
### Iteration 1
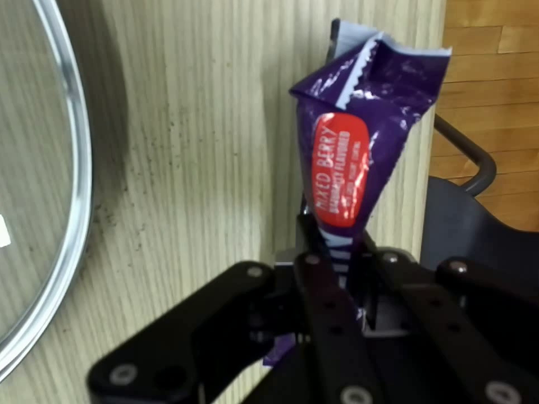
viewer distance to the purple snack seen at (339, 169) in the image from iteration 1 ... 135 millimeters
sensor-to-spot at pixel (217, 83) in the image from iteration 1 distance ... 160 millimeters

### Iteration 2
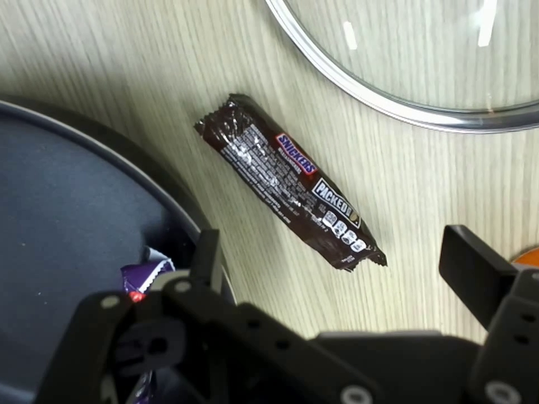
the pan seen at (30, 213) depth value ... 254 millimeters
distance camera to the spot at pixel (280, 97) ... 233 millimeters
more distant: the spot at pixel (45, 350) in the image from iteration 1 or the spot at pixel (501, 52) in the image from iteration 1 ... the spot at pixel (501, 52) in the image from iteration 1

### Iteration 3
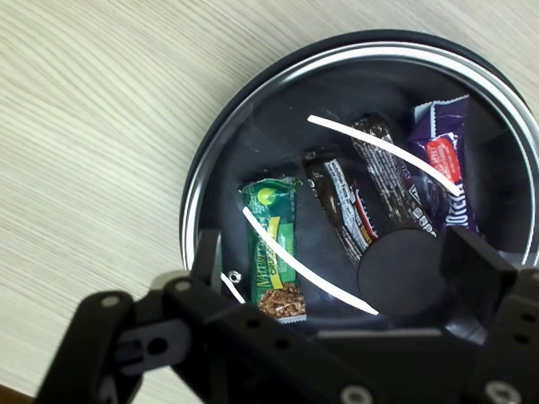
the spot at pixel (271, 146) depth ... 337 millimeters
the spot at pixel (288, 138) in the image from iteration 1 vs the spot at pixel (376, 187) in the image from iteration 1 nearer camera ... the spot at pixel (376, 187) in the image from iteration 1
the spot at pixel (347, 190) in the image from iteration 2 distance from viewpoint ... 258 millimeters
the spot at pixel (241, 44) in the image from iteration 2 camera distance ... 220 millimeters
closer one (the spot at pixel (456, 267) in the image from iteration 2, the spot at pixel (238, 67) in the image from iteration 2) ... the spot at pixel (456, 267) in the image from iteration 2
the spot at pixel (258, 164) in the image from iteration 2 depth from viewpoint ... 221 millimeters
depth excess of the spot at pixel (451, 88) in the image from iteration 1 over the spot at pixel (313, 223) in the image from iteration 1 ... 839 millimeters
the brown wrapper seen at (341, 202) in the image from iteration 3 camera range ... 333 millimeters
